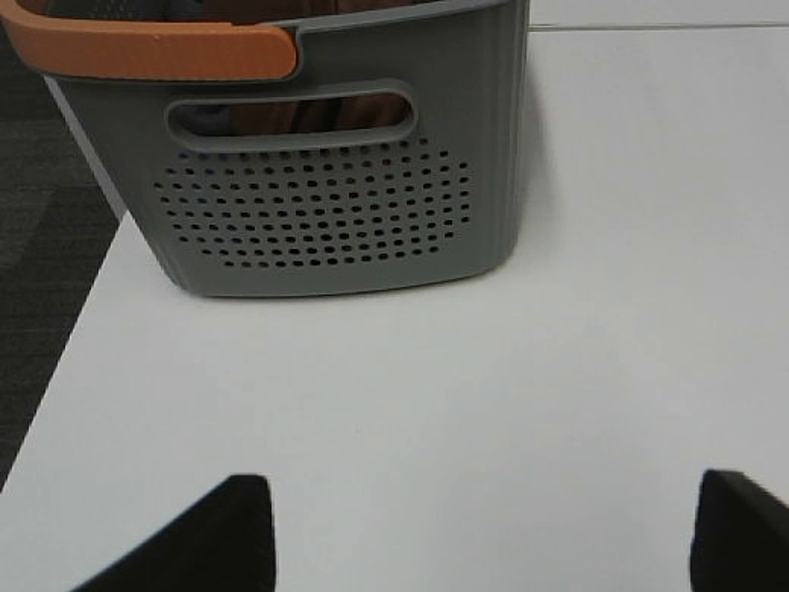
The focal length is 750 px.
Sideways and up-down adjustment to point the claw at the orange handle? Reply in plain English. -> The planar move that aligns the end effector with the orange handle is 17.5 centimetres left and 7.0 centimetres up.
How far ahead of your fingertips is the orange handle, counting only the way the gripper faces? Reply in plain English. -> Ignoring sideways offset, the orange handle is ahead of the fingertips along the tool axis by 25.2 centimetres.
